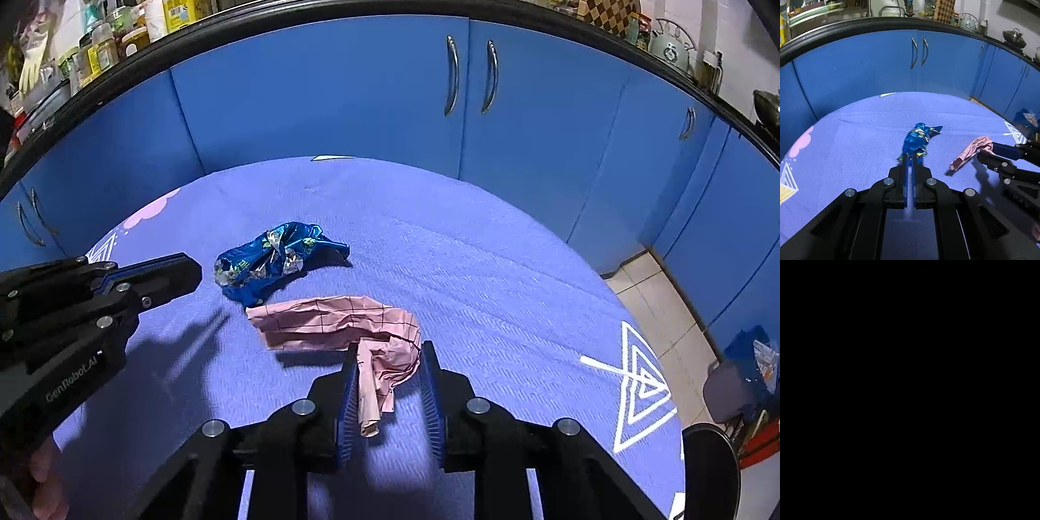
The camera sees the pink paper located at (x=970, y=152) at a depth of 14 cm.
The camera sees the crumpled blue foil wrapper located at (x=918, y=139) at a depth of 15 cm.
The camera sees the purple tablecloth located at (x=849, y=140) at a depth of 19 cm.
The camera sees the spot at pixel (x=967, y=65) at a depth of 71 cm.
The camera sees the spot at pixel (x=907, y=78) at a depth of 42 cm.
The camera sees the spot at pixel (x=954, y=171) at a depth of 16 cm.
Between the spot at pixel (x=987, y=84) and the spot at pixel (x=931, y=47), the one that comes first in depth is the spot at pixel (x=931, y=47).
In this image, the depth of the spot at pixel (x=892, y=197) is roughly 7 cm.
